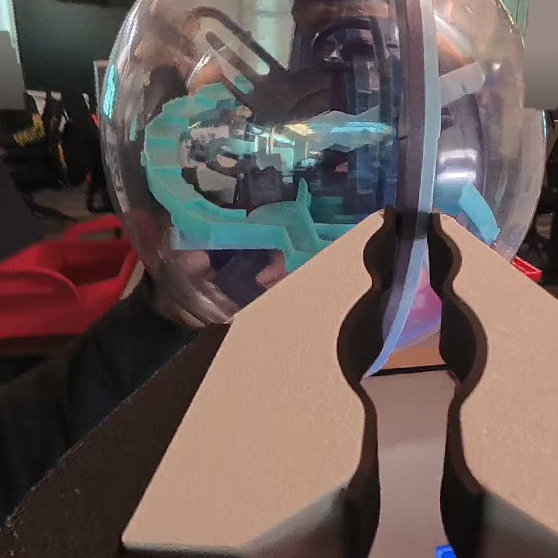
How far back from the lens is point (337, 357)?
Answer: Maybe 0.090 meters.
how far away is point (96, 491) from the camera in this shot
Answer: The camera is 0.077 meters from point (96, 491).
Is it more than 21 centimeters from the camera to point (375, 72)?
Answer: no
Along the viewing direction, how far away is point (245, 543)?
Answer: Approximately 0.067 meters.
